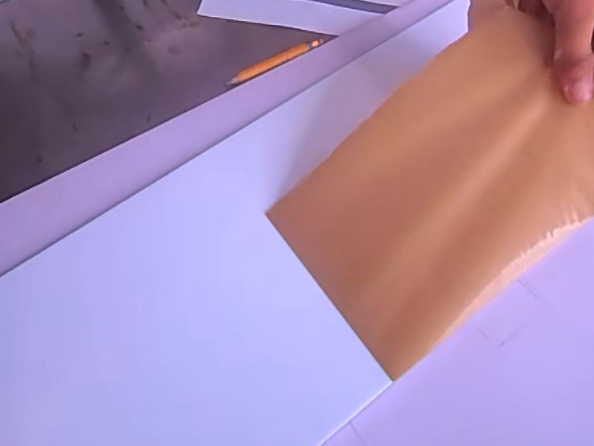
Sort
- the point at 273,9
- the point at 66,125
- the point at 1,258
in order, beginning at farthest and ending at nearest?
the point at 273,9
the point at 66,125
the point at 1,258

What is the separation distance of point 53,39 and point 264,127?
0.20 m

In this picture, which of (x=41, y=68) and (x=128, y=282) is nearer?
(x=128, y=282)

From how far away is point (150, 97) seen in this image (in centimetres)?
39.1

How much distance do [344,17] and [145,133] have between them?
0.634 ft

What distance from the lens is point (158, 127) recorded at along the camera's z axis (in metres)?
0.37

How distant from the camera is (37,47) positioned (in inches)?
16.14

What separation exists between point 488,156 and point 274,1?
0.803 feet

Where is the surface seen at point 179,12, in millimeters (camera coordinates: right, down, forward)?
(-100, -181, 426)

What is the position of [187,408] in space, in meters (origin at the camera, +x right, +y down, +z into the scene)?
(-0.066, 0.112, 0.316)

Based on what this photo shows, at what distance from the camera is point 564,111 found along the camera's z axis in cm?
28.9

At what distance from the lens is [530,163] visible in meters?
0.29

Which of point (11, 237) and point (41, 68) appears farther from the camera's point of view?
point (41, 68)

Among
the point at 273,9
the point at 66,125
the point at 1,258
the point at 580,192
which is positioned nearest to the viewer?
the point at 580,192

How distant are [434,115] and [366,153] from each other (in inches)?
1.92

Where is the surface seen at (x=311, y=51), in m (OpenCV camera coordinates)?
(0.012, -0.138, 0.398)

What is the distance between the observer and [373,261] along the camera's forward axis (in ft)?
1.03

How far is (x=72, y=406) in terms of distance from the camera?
0.31 meters

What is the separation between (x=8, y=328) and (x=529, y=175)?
325 mm

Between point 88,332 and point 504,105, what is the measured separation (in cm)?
29.4

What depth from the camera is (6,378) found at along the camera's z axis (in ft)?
1.00

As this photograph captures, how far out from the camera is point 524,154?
0.29m

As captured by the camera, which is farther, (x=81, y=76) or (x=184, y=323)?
(x=81, y=76)
